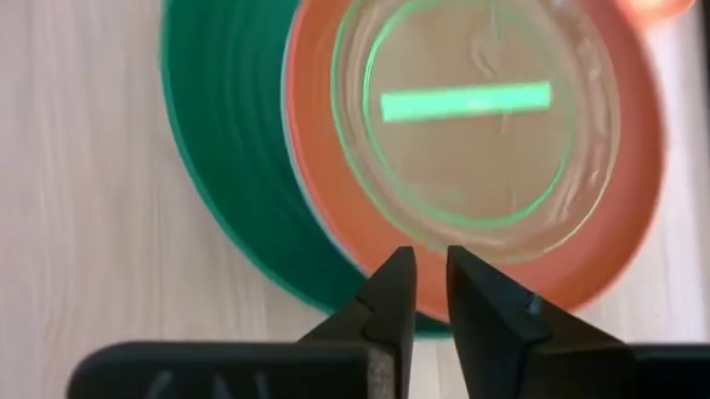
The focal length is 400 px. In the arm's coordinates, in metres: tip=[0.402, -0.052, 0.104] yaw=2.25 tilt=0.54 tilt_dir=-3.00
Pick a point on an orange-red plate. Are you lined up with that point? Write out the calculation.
Orange-red plate: at (613, 234)
Spot straight below the gripper: (376, 251)
Offset right in the image ≈ 0.127 m
Offset up in the image ≈ 0.007 m
Image right, in the arm's axes = (cos(yaw), sin(yaw)) = (cos(2.25), sin(2.25)) = (-0.628, 0.778)
Image up, in the arm's axes = (-sin(yaw), cos(yaw)) = (-0.778, -0.628)
Move = offset right * image right + offset up * image up = 0.127 * (-0.628, 0.778) + 0.007 * (-0.778, -0.628) = (-0.085, 0.094) m
New position = tip + move = (0.402, -0.052) + (-0.085, 0.094) = (0.317, 0.042) m
Length of the move = sqrt((-0.085)^2 + 0.094^2) = 0.127 m
Lined up (within 0.02 m)? 0.127 >= 0.02, so no
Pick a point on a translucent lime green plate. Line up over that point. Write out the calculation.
Translucent lime green plate: at (473, 107)
Spot straight below the gripper: (376, 251)
Offset right in the image ≈ 0.058 m
Offset up in the image ≈ 0.073 m
Image right, in the arm's axes = (cos(yaw), sin(yaw)) = (cos(2.25), sin(2.25)) = (-0.628, 0.778)
Image up, in the arm's axes = (-sin(yaw), cos(yaw)) = (-0.778, -0.628)
Move = offset right * image right + offset up * image up = 0.058 * (-0.628, 0.778) + 0.073 * (-0.778, -0.628) = (-0.093, -0.001) m
New position = tip + move = (0.402, -0.052) + (-0.093, -0.001) = (0.309, -0.053) m
Length of the move = sqrt((-0.093)^2 + (-0.001)^2) = 0.093 m
Lined up before the move (within 0.02 m)? 0.093 >= 0.02, so no
